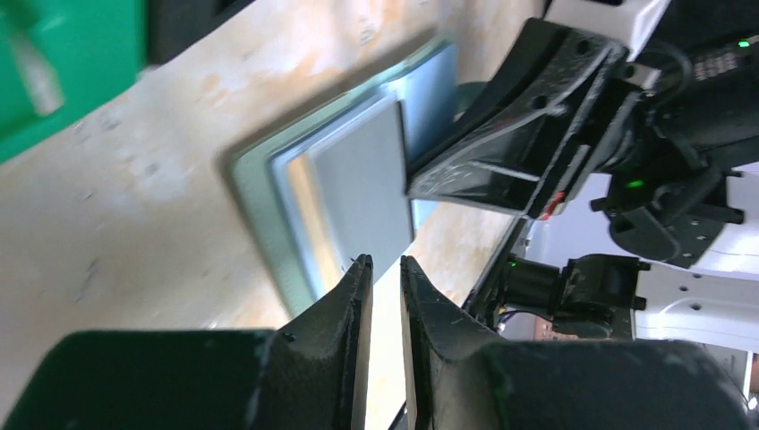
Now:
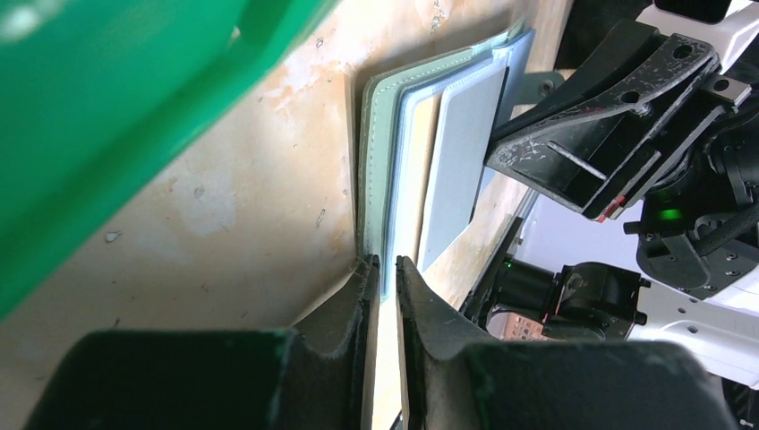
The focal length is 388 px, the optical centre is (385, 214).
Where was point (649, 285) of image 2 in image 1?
[648, 268]
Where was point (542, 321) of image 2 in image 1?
[551, 318]
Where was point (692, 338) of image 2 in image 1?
[696, 315]
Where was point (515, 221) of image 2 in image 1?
[518, 222]
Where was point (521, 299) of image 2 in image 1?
[528, 297]
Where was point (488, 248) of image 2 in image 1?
[487, 247]
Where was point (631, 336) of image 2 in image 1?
[637, 325]
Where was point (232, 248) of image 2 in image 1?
[187, 215]
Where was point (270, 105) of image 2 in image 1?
[207, 104]
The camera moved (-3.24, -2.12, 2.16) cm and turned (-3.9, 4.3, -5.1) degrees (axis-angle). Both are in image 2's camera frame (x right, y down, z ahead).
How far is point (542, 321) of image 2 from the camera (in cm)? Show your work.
Match in image 1: (551, 318)
Lens distortion: small
Corrected for the turn = (551, 318) rotated by (3.9, -4.3, 5.1) degrees = (507, 300)
Parallax in x = 507 - 542 = -35 px
Pixels from centre = 507 - 385 = 122 px
Depth = (focal length * move right - pixels from centre * move ahead) / parallax = (388 * (-3.24) - 122 * 2.16) / (-35) = (-1257.12 - 263.52) / (-35) = -1520.64 / (-35) = 43.4 cm
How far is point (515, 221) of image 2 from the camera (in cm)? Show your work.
Match in image 1: (518, 222)
Lens distortion: small
Corrected for the turn = (518, 222) rotated by (3.9, -4.3, 5.1) degrees = (486, 206)
Parallax in x = 486 - 515 = -29 px
Pixels from centre = 486 - 385 = 101 px
Depth = (focal length * move right - pixels from centre * move ahead) / parallax = (388 * (-3.24) - 101 * 2.16) / (-29) = (-1257.12 - 218.16) / (-29) = -1475.28 / (-29) = 50.9 cm
